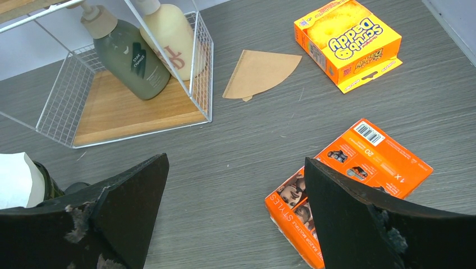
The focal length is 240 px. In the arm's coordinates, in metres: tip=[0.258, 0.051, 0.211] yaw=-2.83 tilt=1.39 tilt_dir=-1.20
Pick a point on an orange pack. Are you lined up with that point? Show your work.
Orange pack: at (364, 154)
Where the gripper would land, going straight down: (280, 215)
Gap right in the picture ≈ 0.112 m
Gap up in the picture ≈ 0.069 m
Picture right, in the arm's axes = (cos(yaw), sin(yaw)) = (cos(-2.83), sin(-2.83)) = (-0.952, -0.307)
Picture up, in the arm's axes = (-sin(yaw), cos(yaw)) = (0.307, -0.952)
Move = gap right · picture right + gap up · picture up = 0.112 · (-0.952, -0.307) + 0.069 · (0.307, -0.952) = (-0.085, -0.100) m
New position = tip + move = (0.258, 0.051) + (-0.085, -0.100) = (0.173, -0.049) m
Length of the move = √((-0.085)² + (-0.100)²) = 0.131 m
Lined up (within 0.02 m)? 0.131 ≥ 0.02, so no
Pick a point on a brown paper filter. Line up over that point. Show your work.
Brown paper filter: at (263, 68)
Where the gripper would land, going straight down: (280, 215)
Gap right in the picture ≈ -0.012 m
Gap up in the picture ≈ 0.265 m
Picture right, in the arm's axes = (cos(yaw), sin(yaw)) = (cos(-2.83), sin(-2.83)) = (-0.952, -0.307)
Picture up, in the arm's axes = (-sin(yaw), cos(yaw)) = (0.307, -0.952)
Move = gap right · picture right + gap up · picture up = -0.012 · (-0.952, -0.307) + 0.265 · (0.307, -0.952) = (0.093, -0.249) m
New position = tip + move = (0.258, 0.051) + (0.093, -0.249) = (0.351, -0.198) m
Length of the move = √(0.093² + (-0.249)²) = 0.266 m
Lined up before the move (within 0.02 m)? 0.266 ≥ 0.02, so no
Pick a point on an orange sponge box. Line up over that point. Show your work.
Orange sponge box: at (351, 43)
Where the gripper would land, going straight down: (280, 215)
Gap right in the picture ≈ 0.130 m
Gap up in the picture ≈ 0.241 m
Picture right, in the arm's axes = (cos(yaw), sin(yaw)) = (cos(-2.83), sin(-2.83)) = (-0.952, -0.307)
Picture up, in the arm's axes = (-sin(yaw), cos(yaw)) = (0.307, -0.952)
Move = gap right · picture right + gap up · picture up = 0.130 · (-0.952, -0.307) + 0.241 · (0.307, -0.952) = (-0.050, -0.269) m
New position = tip + move = (0.258, 0.051) + (-0.050, -0.269) = (0.208, -0.218) m
Length of the move = √((-0.050)² + (-0.269)²) = 0.274 m
Lined up before the move (within 0.02 m)? 0.274 ≥ 0.02, so no
